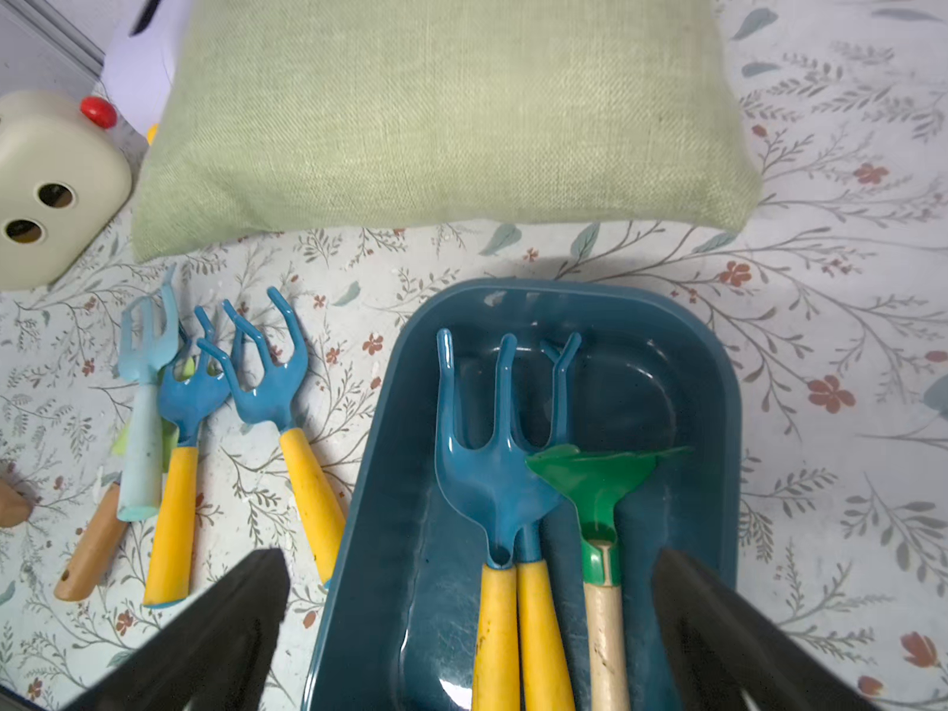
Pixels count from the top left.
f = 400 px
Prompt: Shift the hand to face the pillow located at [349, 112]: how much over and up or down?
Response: 6.8 centimetres left, 9.9 centimetres up

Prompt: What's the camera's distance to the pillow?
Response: roughly 21.9 centimetres

